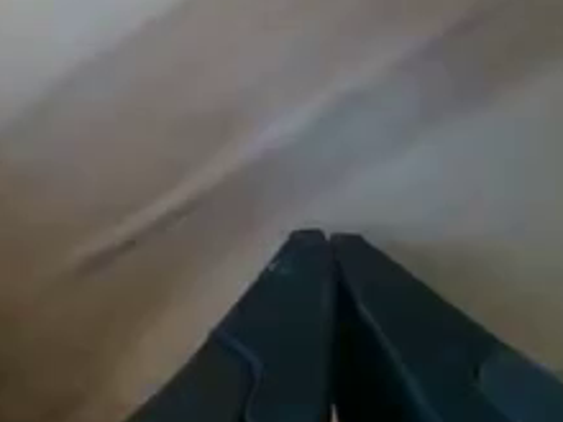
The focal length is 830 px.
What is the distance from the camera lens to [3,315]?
13.7 centimetres

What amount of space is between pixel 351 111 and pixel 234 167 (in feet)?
0.062

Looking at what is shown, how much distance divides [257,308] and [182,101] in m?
0.046

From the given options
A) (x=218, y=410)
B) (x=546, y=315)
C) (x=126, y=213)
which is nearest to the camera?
(x=218, y=410)

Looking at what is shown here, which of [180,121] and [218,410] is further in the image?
[180,121]

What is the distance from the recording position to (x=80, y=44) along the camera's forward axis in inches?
4.94

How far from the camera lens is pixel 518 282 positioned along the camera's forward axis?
10.1cm

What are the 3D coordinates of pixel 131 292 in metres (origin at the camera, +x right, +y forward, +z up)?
(-0.023, 0.125, -0.012)

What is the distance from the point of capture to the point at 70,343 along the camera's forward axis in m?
0.131

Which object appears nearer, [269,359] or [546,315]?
[269,359]

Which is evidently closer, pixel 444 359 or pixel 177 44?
pixel 444 359

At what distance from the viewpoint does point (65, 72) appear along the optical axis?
0.127 m

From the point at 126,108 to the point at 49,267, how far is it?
0.096 feet

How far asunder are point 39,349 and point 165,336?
25 millimetres

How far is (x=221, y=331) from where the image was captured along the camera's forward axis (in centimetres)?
7.7

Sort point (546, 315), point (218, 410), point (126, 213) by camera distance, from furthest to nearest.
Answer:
1. point (126, 213)
2. point (546, 315)
3. point (218, 410)

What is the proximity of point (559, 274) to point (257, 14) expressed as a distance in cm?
5.1

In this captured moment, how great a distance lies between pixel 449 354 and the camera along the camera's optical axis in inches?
2.88

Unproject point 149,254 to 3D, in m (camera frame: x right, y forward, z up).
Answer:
(-0.020, 0.123, -0.006)

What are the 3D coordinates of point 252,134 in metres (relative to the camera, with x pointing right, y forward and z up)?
(-0.004, 0.114, 0.011)

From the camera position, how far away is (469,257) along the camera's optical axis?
103 millimetres

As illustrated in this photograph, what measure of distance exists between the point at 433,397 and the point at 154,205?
0.066m

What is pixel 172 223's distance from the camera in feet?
0.397
